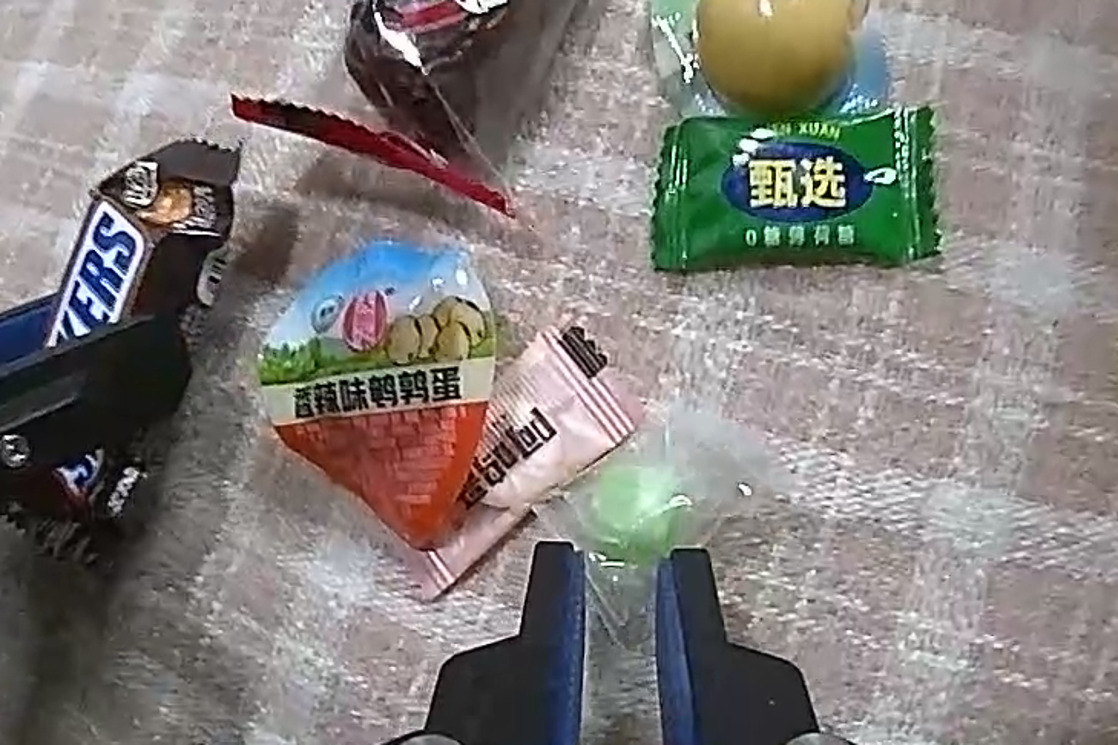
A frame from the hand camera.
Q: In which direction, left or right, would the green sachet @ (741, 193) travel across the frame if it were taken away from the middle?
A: right
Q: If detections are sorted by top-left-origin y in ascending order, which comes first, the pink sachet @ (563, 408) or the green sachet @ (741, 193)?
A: the green sachet
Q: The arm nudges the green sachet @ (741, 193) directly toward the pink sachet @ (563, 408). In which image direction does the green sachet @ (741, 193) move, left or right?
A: left
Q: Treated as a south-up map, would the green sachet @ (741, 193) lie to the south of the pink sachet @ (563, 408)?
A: yes
